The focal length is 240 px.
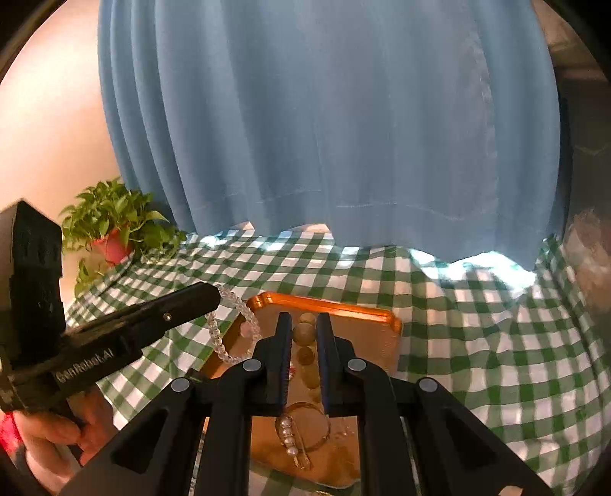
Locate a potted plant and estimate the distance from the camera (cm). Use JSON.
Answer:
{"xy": [111, 237], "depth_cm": 52.5}

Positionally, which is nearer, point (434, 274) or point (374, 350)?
point (374, 350)

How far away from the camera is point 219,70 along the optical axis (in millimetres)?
372

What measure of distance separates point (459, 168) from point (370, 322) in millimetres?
286

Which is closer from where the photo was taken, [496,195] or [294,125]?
[496,195]

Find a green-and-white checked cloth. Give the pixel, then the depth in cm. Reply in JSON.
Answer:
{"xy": [477, 343], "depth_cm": 24.6}

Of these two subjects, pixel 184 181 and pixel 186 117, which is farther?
pixel 184 181

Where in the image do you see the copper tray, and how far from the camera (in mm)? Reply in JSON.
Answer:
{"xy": [390, 328], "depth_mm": 319}

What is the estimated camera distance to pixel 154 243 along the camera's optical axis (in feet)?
2.050

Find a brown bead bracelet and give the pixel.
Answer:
[306, 336]

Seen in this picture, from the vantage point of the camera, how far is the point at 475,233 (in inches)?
13.31

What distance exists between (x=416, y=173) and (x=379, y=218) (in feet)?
0.369

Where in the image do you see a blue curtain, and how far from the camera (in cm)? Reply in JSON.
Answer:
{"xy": [325, 134], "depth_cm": 36.7}

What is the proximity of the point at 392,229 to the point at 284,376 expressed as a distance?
0.396 meters

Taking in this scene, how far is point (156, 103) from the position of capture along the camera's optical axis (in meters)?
0.446

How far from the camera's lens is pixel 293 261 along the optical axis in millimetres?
505

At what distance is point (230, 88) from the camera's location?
14.89 inches

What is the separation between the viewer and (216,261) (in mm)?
554

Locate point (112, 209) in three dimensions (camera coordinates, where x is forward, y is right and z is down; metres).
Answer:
(0.484, -0.538, -0.139)

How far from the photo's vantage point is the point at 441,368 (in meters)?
0.241

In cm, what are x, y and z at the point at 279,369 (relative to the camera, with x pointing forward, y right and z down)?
(7.9, -0.9, 4.1)

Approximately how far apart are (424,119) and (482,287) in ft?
1.007
